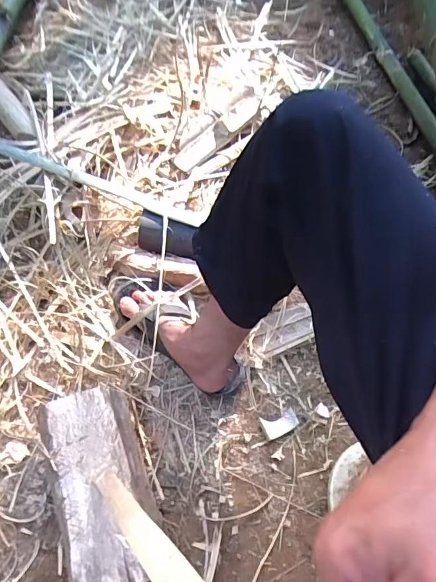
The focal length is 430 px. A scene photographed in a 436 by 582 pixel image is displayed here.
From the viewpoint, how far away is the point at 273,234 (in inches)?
20.07

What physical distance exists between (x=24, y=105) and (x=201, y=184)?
0.476m

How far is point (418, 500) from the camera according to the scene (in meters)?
0.194

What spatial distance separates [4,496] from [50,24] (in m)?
1.302

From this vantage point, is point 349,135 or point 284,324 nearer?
point 349,135

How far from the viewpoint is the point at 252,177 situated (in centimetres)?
51.1

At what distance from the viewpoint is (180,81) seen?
105.5 centimetres

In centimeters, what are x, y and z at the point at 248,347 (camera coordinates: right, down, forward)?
(5.6, 10.2, 79.0)

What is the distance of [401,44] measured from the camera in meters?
1.230

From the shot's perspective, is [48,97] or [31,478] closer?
[31,478]

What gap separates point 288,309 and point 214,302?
23.9 centimetres

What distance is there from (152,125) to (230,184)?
0.517m

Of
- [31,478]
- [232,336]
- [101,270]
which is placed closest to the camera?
[232,336]

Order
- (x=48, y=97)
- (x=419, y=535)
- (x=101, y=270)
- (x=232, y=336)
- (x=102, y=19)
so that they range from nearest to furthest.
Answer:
(x=419, y=535) < (x=232, y=336) < (x=101, y=270) < (x=48, y=97) < (x=102, y=19)

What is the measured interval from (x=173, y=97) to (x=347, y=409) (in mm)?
850

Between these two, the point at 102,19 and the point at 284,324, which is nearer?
the point at 284,324

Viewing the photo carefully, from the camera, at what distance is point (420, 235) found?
43.9cm

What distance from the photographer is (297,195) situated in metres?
0.475

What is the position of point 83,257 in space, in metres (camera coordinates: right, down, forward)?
(-0.264, -0.066, 0.851)

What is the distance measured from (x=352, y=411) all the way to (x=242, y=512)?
316 mm

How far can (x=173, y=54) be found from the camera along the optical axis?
1120 millimetres

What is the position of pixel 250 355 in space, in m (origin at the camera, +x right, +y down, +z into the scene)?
(0.059, 0.117, 0.782)

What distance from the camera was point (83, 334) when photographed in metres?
0.809
